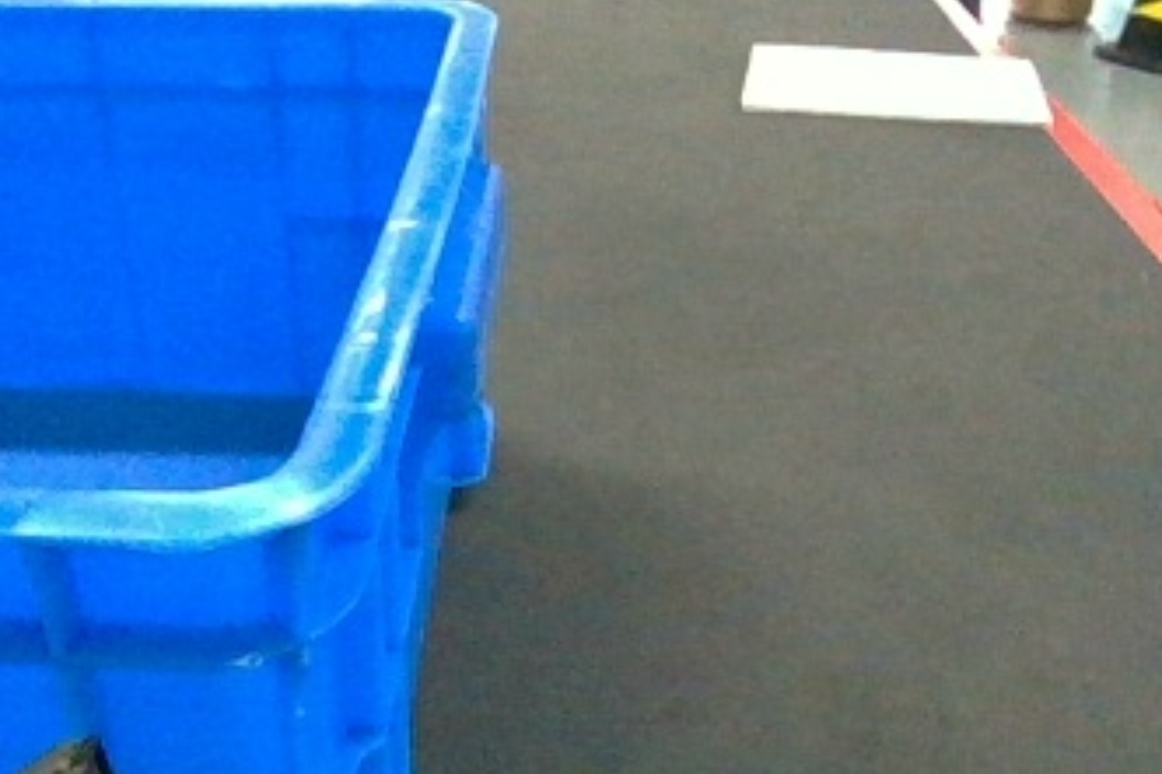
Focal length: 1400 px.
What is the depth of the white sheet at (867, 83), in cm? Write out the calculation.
Physical size ≈ 21.8 cm
Edges: (743, 77), (1044, 92)
Size in pixels = √((1044 − 743)² + (92 − 77)²) = 301 px
Depth = focal length × physical size / size in pixels = 1400 × 21.8 / 301 = 101.4 cm
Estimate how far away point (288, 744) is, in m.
0.254
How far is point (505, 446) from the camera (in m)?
0.580
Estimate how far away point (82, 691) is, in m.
0.242
